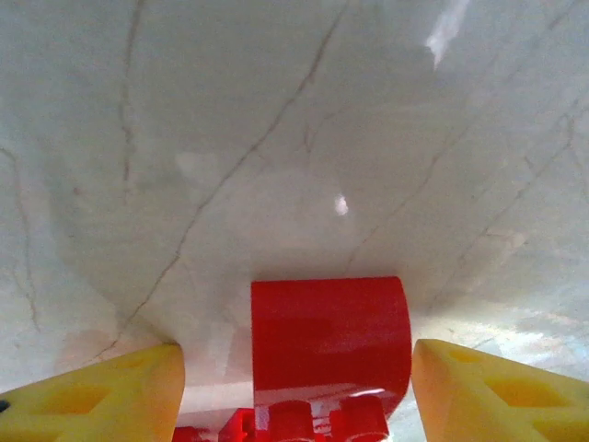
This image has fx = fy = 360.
- Is the red lego left or right of the gripper, and by how much, in cm?
- 0.7 centimetres right
